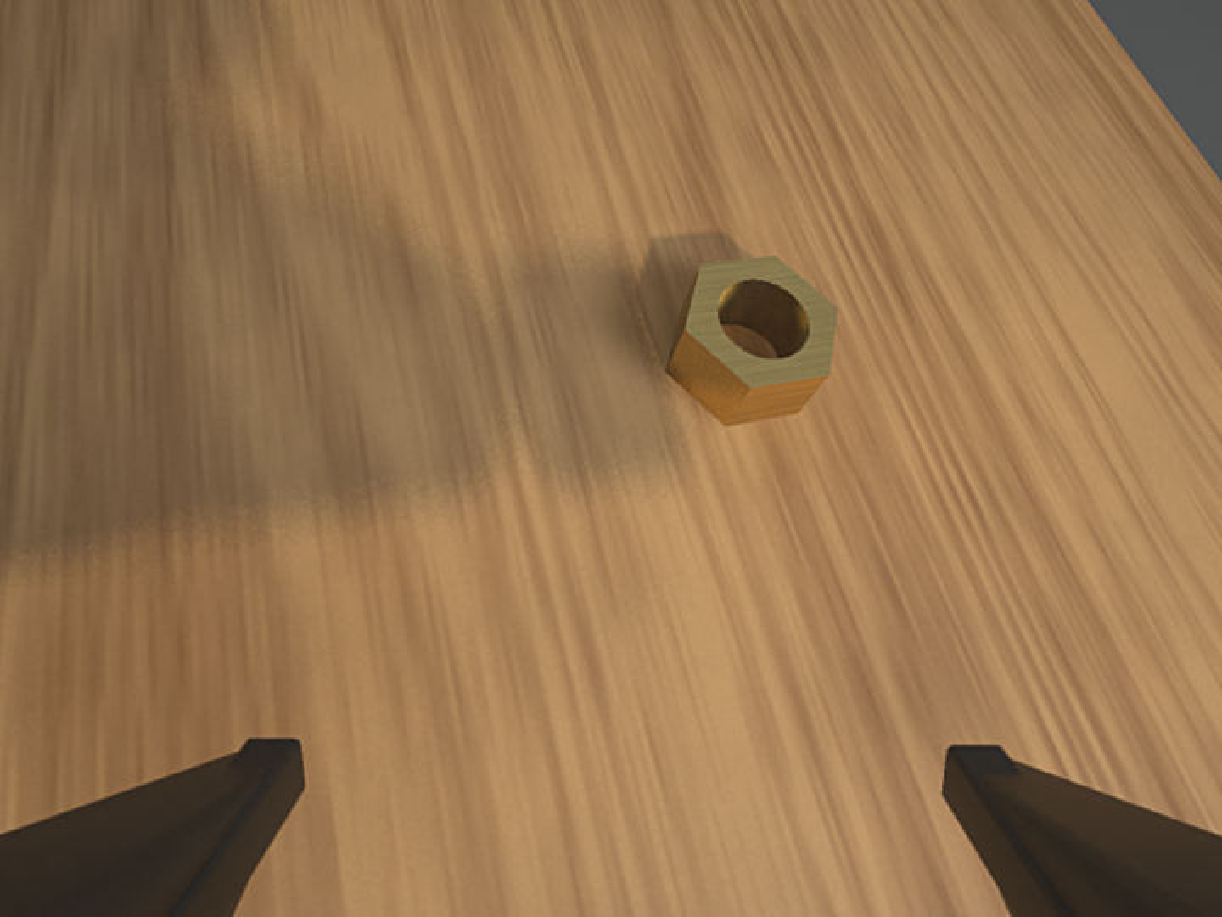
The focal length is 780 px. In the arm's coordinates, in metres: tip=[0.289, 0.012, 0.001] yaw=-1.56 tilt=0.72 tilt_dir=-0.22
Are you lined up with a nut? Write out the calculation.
Nut: at (764, 313)
Spot straight below the gripper: (561, 792)
Gap right in the picture ≈ 0.042 m
Gap up in the picture ≈ 0.103 m
Picture right, in the arm's axes = (cos(yaw), sin(yaw)) = (cos(-1.56), sin(-1.56)) = (0.011, -1.000)
Picture up, in the arm's axes = (-sin(yaw), cos(yaw)) = (1.000, 0.011)
Move = gap right · picture right + gap up · picture up = 0.042 · (0.011, -1.000) + 0.103 · (1.000, 0.011) = (0.103, -0.041) m
Target = tip + move = (0.289, 0.012) + (0.103, -0.041) = (0.392, -0.029) m
Distance to move = √(0.103² + (-0.041)²) = 0.111 m
Lined up (within 0.02 m)? 0.111 ≥ 0.02, so no
